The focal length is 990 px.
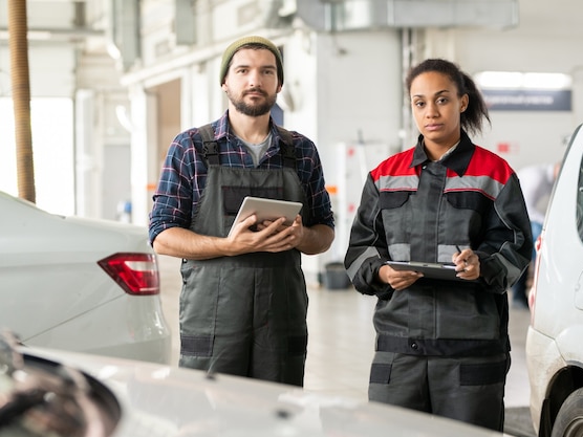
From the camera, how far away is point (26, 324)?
4122 mm

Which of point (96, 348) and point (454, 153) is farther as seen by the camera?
point (96, 348)

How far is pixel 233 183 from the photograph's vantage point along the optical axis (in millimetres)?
3285

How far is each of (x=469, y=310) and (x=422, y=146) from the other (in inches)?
21.4

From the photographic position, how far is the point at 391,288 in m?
3.15

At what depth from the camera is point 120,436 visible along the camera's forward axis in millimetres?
1572

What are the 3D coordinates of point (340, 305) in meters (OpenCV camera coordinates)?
(0.57, 1.01, 11.50)

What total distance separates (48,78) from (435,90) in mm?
24815

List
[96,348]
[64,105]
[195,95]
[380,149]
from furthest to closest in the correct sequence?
[64,105], [195,95], [380,149], [96,348]

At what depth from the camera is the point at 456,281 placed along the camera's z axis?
303 centimetres

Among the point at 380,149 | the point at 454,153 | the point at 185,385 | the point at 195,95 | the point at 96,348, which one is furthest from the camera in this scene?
the point at 195,95

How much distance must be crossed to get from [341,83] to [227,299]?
1112cm

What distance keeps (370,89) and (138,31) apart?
953 centimetres

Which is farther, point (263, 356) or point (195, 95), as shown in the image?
point (195, 95)

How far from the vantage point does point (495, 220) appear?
10.1 ft

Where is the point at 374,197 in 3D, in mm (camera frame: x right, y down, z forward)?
(268, -68, 3186)

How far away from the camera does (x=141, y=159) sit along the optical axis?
946 inches

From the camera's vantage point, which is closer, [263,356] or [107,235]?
[263,356]

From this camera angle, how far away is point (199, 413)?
1.74 meters

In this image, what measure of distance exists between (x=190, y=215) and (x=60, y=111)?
82.2 ft

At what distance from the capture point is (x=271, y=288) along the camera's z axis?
3.24m

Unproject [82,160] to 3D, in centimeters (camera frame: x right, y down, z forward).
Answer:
(-541, -149, 2549)

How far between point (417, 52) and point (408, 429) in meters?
12.6
